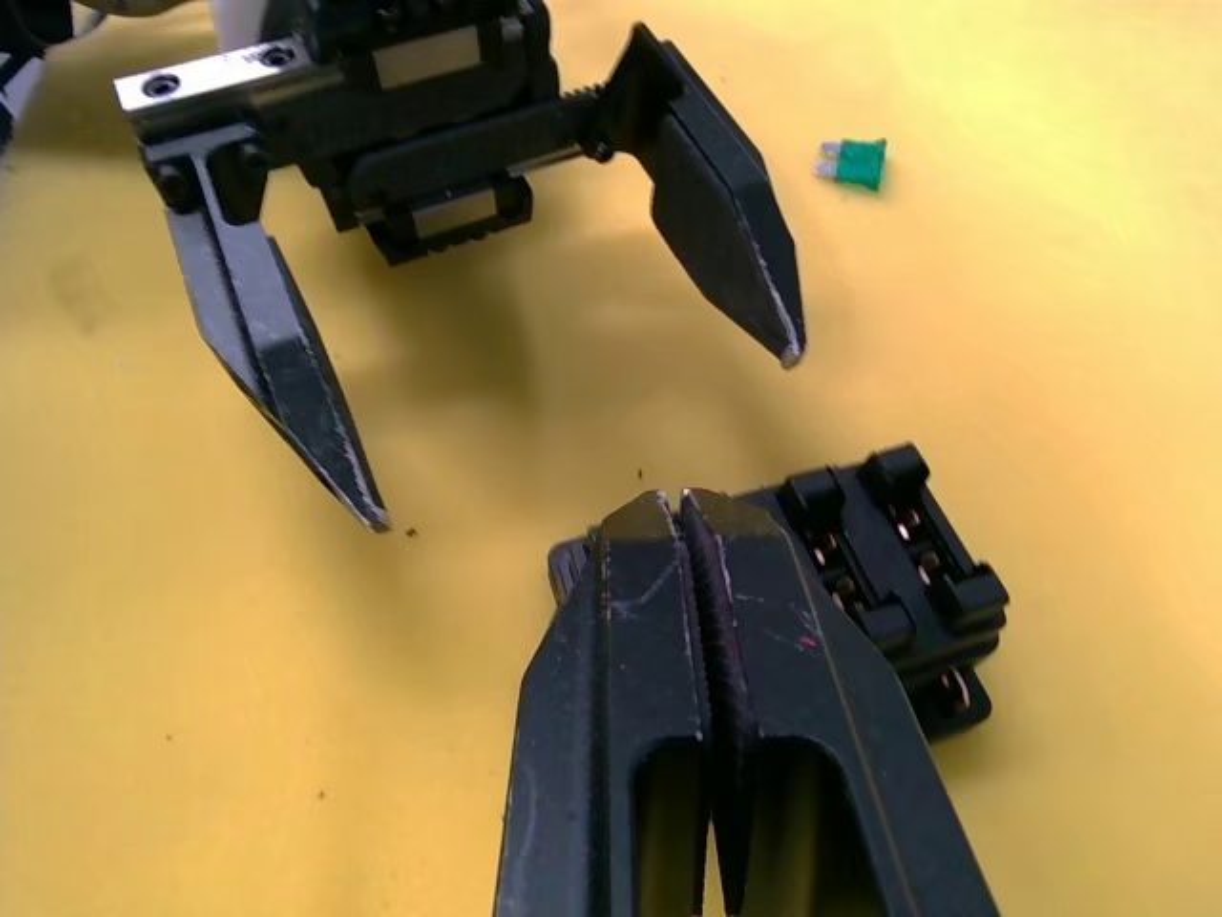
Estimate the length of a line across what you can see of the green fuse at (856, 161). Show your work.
Real size: about 1.7 cm
Edges: (825, 157), (883, 166)
Size in the image = sqrt((883 - 825)^2 + (166 - 157)^2) = 59 px
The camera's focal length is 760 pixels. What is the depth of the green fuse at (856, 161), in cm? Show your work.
Depth = focal length * real size / size in the image = 760 * 1.7 / 59 = 21.9 cm
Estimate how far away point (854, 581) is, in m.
0.130
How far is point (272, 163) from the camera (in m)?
0.142
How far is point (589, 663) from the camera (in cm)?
6.5
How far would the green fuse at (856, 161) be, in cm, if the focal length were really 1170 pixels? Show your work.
Depth = focal length * real size / size in the image = 1170 * 1.7 / 59 = 33.7 cm
